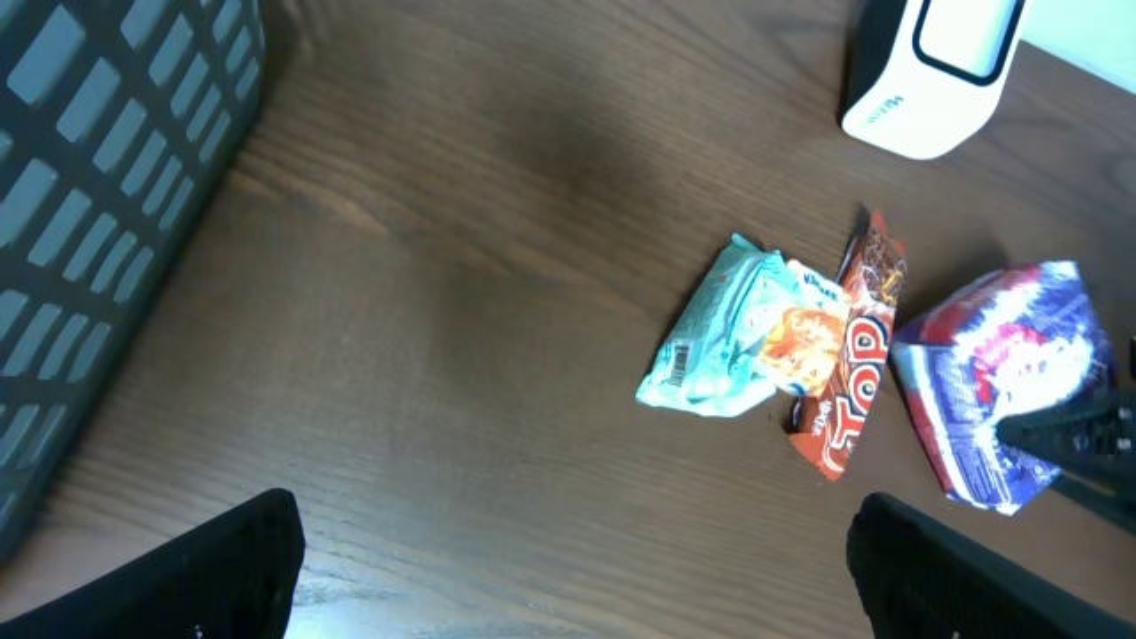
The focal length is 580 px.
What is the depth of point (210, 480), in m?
0.284
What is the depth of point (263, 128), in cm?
32.3
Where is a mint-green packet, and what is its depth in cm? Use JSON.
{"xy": [707, 380], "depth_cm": 32.0}
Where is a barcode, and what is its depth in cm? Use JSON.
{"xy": [680, 347], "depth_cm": 33.6}
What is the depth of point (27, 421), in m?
0.219
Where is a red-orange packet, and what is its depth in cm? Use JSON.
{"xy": [829, 416], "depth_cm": 35.2}
